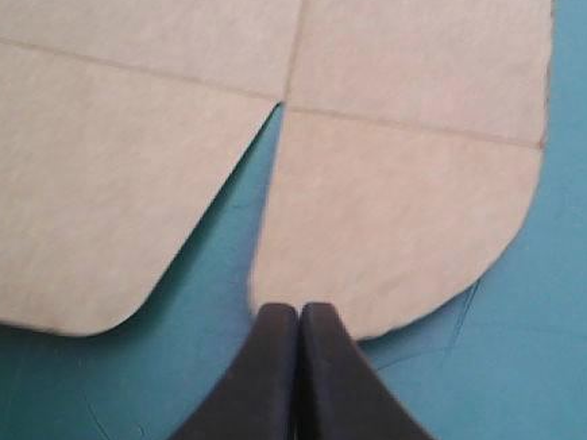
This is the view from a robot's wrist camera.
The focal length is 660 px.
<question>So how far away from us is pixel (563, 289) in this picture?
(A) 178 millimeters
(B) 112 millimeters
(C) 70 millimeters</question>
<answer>A</answer>
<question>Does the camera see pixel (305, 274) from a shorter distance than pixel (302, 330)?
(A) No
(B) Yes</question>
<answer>A</answer>
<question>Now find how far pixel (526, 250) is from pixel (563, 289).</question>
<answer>13 millimeters</answer>
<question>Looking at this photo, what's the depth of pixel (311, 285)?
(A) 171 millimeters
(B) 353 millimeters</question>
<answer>A</answer>
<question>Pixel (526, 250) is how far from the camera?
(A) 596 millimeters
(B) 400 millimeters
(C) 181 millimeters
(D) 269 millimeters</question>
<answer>C</answer>
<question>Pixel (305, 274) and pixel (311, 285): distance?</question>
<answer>3 millimeters</answer>
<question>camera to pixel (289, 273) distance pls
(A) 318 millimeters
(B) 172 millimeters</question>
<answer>B</answer>
